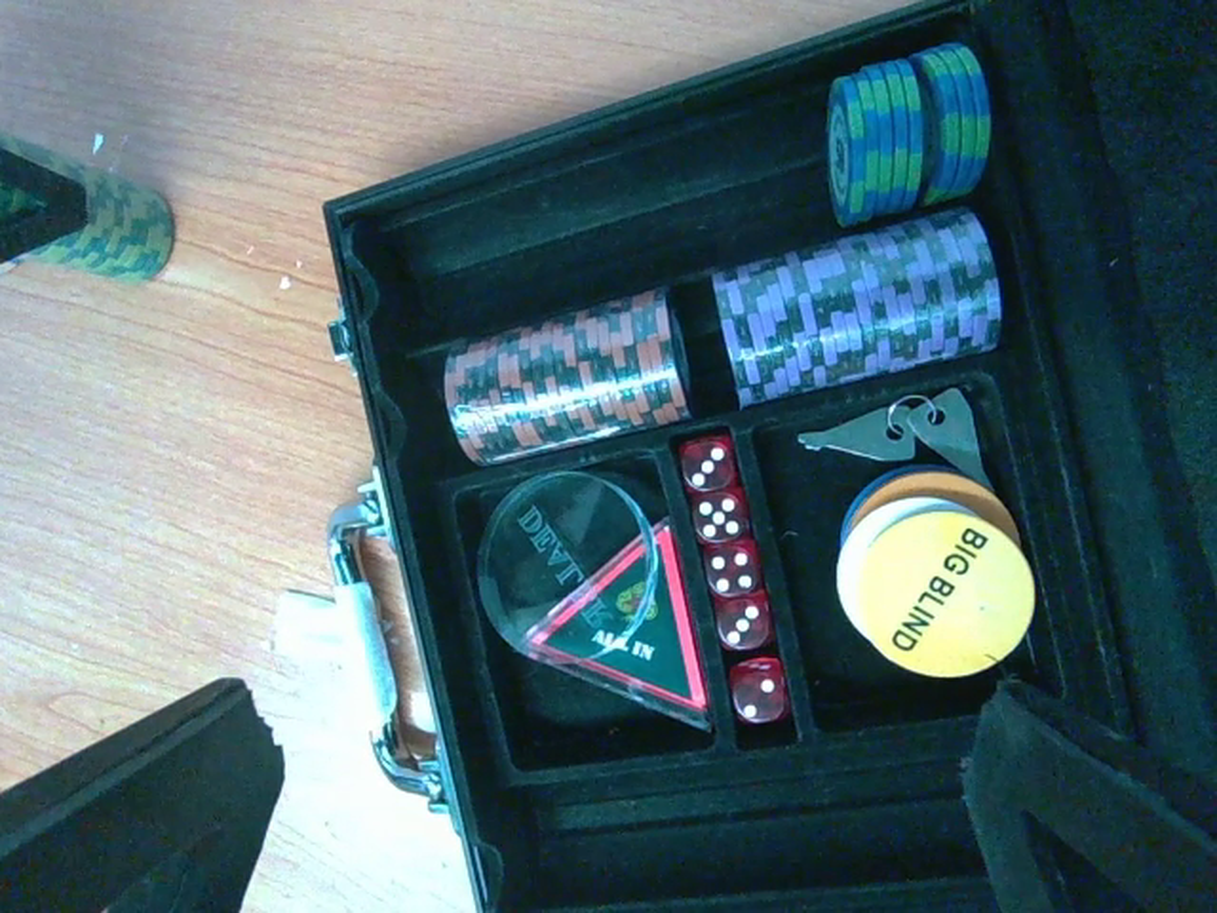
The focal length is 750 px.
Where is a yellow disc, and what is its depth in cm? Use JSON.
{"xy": [947, 588], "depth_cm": 20.7}
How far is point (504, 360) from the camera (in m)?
0.217
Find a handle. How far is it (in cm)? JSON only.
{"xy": [362, 518], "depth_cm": 25.7}
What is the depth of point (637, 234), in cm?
24.4
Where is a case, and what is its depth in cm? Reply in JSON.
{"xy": [590, 803], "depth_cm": 25.4}
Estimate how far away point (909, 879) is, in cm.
21.9
